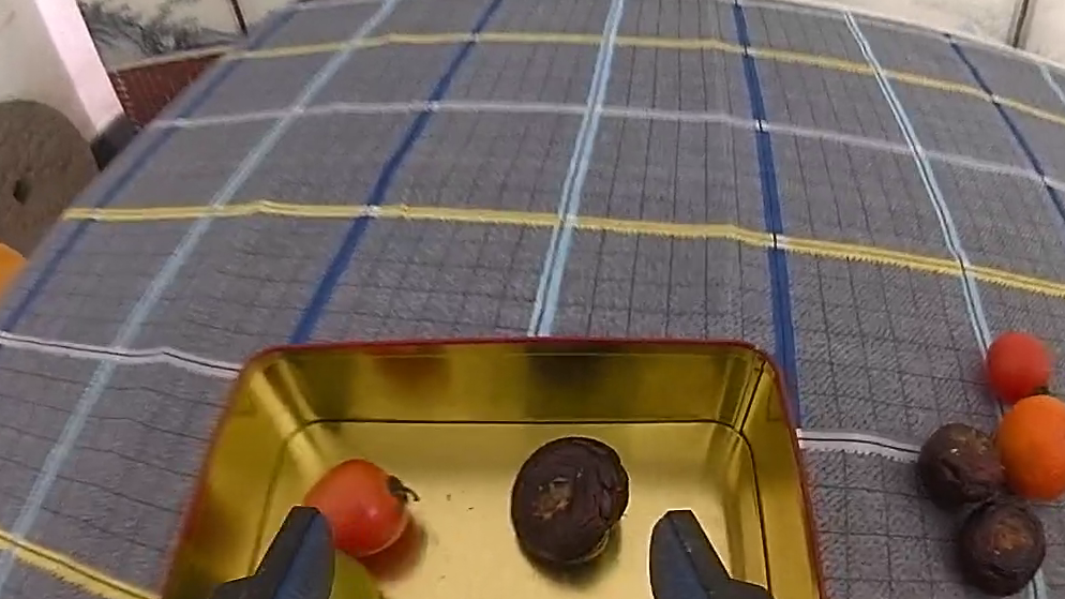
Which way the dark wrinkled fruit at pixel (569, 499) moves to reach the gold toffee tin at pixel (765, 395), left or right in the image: right.
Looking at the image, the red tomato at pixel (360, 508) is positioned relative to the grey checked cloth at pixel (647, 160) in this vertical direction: down.
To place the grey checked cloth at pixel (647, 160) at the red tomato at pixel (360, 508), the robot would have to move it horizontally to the left in the image.
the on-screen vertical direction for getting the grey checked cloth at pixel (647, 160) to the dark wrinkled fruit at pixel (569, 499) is down
